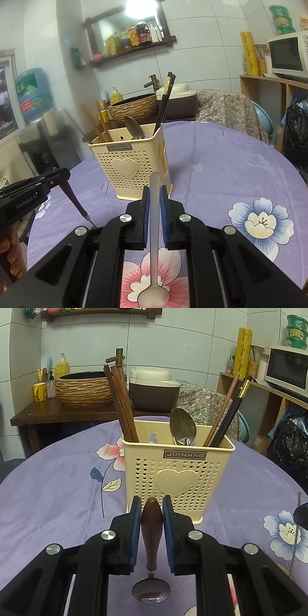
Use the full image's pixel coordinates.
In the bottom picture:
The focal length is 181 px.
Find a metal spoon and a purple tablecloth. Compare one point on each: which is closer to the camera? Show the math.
Metal spoon: pixel (183, 430), depth ~ 26.0 cm
Purple tablecloth: pixel (49, 493), depth ~ 31.4 cm
Comparison: 26.0 < 31.4
Answer: metal spoon
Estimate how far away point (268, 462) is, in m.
0.484
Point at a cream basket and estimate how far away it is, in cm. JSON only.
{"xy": [177, 484], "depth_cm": 23.8}
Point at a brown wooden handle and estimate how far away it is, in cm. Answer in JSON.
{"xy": [151, 532], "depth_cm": 11.4}
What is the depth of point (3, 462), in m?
0.811
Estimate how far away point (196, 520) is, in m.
0.293
